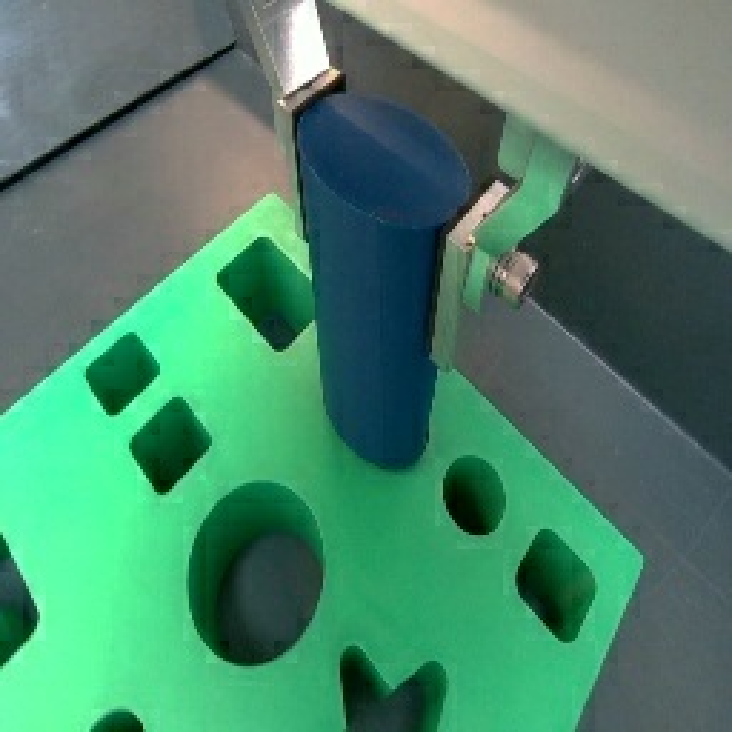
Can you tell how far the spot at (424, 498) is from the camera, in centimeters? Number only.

18.5

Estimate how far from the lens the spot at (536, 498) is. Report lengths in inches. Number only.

7.4

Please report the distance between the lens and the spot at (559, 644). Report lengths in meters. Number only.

0.164

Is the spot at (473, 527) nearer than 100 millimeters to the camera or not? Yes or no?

No

